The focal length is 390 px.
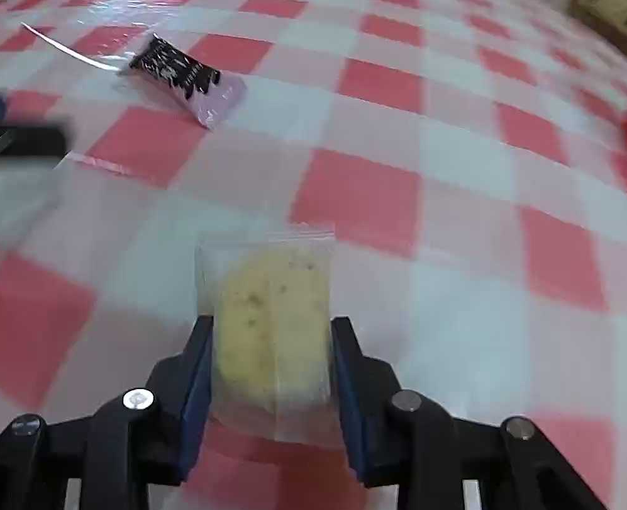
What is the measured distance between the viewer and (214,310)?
119 millimetres

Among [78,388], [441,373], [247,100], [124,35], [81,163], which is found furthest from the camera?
[124,35]

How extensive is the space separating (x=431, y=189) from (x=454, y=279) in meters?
0.05

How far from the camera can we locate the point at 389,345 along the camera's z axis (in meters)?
0.13

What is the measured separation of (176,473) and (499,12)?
564 millimetres

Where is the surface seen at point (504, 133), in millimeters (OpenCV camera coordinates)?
(124, -75, 217)

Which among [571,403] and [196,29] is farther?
[196,29]

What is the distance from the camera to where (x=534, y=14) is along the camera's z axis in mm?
444

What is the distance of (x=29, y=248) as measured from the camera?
131 mm

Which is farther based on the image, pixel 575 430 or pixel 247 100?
pixel 247 100

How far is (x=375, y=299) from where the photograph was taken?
14.0 cm

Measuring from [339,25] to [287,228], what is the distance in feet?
0.73

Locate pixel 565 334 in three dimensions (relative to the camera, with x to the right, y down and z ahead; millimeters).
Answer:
(109, 35, 139)

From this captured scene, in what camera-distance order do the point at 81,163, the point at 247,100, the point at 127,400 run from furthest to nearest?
the point at 247,100
the point at 81,163
the point at 127,400

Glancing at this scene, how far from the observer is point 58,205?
14.6 cm

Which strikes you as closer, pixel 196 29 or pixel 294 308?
pixel 294 308

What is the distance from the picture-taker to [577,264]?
0.533 feet

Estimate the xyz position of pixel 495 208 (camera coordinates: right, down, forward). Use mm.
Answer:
(91, -22, 177)

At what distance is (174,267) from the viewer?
138 millimetres

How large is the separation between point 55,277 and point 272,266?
8.6cm

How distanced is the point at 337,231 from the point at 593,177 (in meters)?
0.19

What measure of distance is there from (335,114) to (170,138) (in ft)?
0.29

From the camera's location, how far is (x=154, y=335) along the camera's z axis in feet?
0.40
